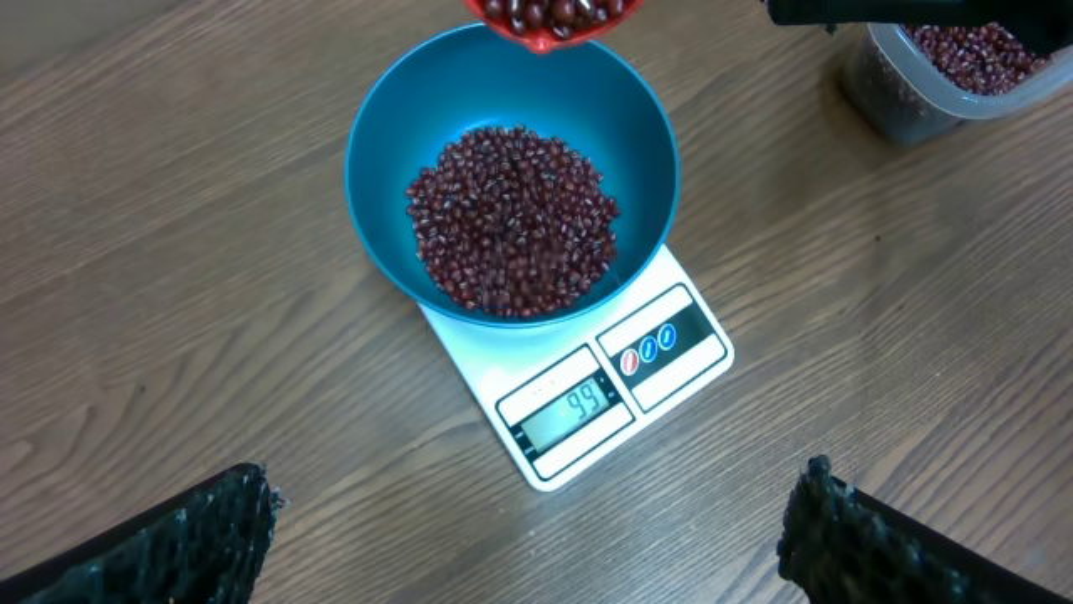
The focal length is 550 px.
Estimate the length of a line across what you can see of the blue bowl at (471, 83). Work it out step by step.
Real span: about 16.6 cm
Opposite edges: (347, 152), (676, 205)
Apparent span = sqrt((676 - 347)^2 + (205 - 152)^2) = 333 px
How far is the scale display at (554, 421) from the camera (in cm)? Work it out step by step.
Real span: about 5.1 cm
Opposite edges: (529, 438), (601, 391)
Apparent span = sqrt((601 - 529)^2 + (438 - 391)^2) = 86 px
Distance = focal length * real span / apparent span = 550 * 5.1 / 86 = 32.6 cm
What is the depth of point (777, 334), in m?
0.363
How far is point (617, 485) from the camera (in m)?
0.334
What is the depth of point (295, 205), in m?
0.371
